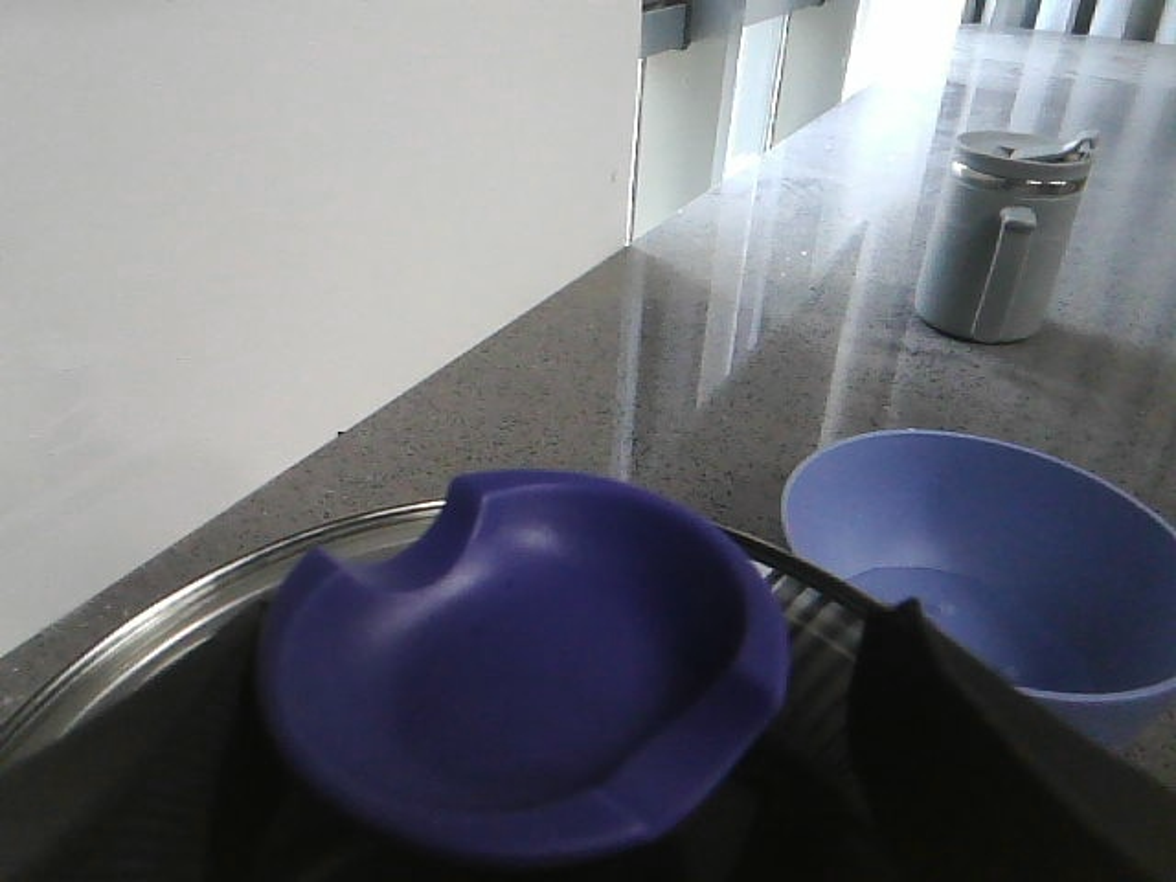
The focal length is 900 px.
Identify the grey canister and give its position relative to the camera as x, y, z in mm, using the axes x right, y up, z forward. (266, 135, 571)
